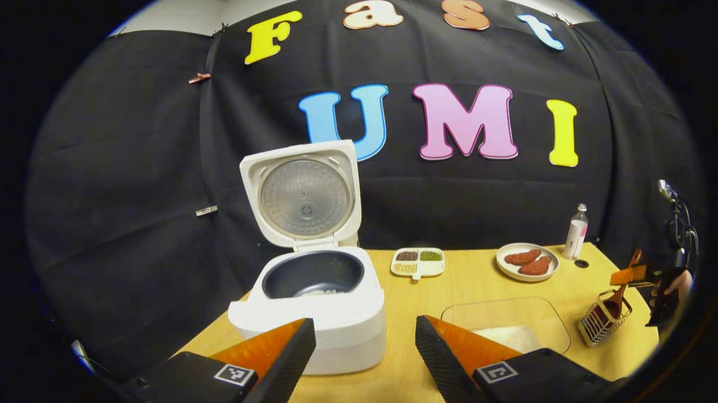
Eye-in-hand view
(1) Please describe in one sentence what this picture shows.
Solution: A gripper with black and orange jaws faces a wooden-topped table holding an open white rice cooker, a plate of food, a divided tray, a bottle and a utensil holder, with colourful letters on a black curtain behind.
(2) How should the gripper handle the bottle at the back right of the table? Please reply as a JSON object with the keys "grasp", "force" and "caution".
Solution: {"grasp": "Close the jaws around the sides of the bottle's body and keep it upright.", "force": "gentle but secure", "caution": "Avoid squeezing the bottle or knocking the nearby plate."}
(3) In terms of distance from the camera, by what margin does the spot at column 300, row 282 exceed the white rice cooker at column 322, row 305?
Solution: Approx. 226 mm.
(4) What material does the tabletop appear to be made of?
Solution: The tabletop appears to be made of light-coloured wood.
